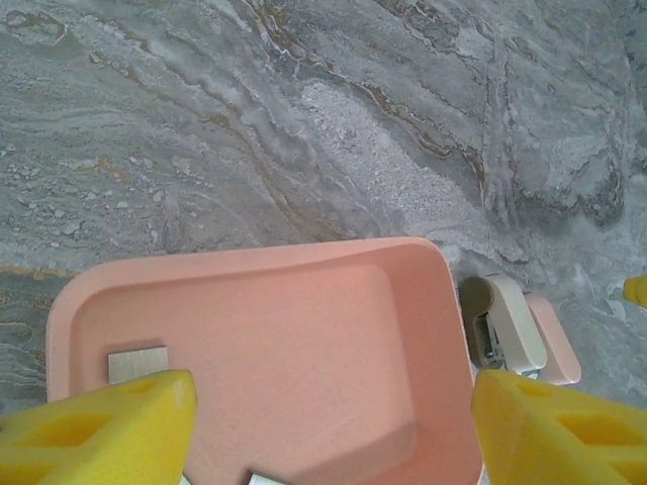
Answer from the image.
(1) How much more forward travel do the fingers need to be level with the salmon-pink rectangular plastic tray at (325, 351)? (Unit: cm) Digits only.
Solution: 9.9
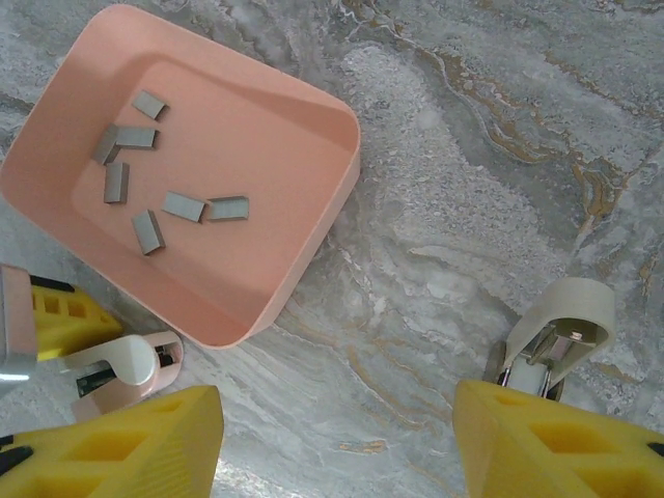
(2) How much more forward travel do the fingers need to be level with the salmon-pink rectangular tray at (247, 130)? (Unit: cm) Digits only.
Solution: 18.3
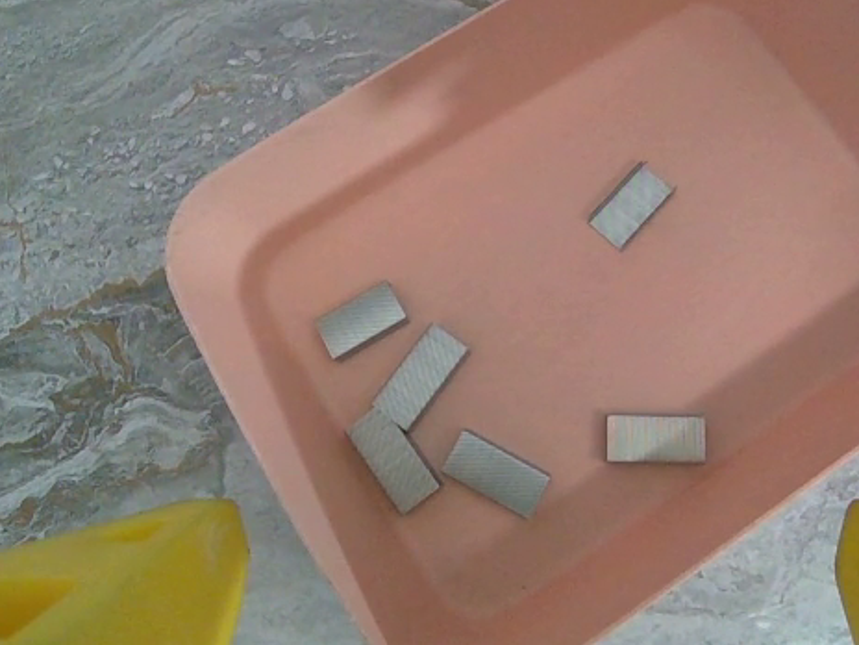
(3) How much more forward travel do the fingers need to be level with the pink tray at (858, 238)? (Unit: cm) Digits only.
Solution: 12.3
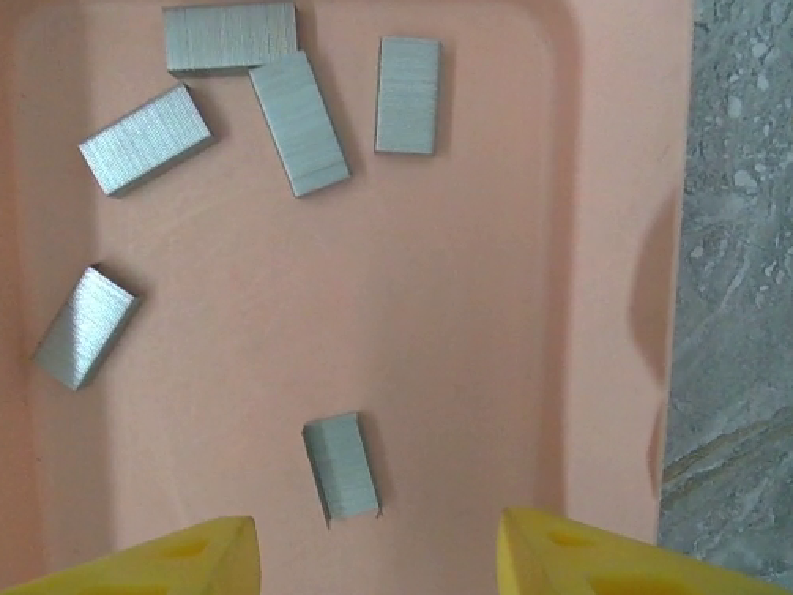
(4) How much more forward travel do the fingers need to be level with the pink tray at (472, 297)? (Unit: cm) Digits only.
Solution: 5.4
